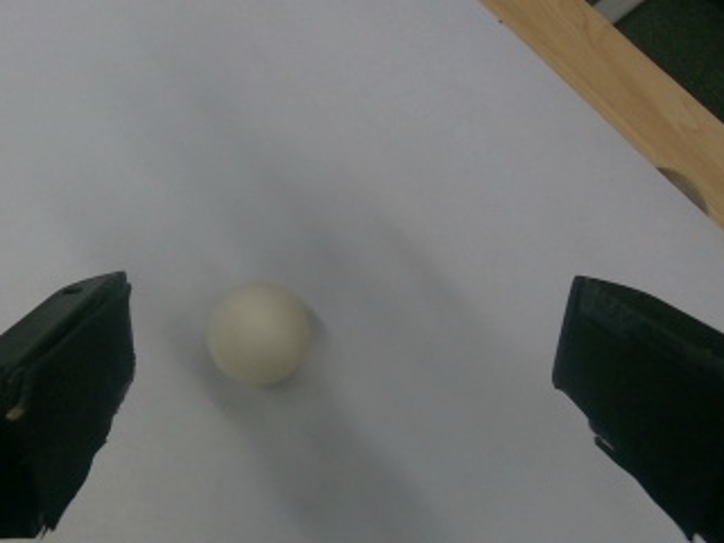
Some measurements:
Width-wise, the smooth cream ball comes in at four centimetres.
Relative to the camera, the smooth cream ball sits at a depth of eighteen centimetres.
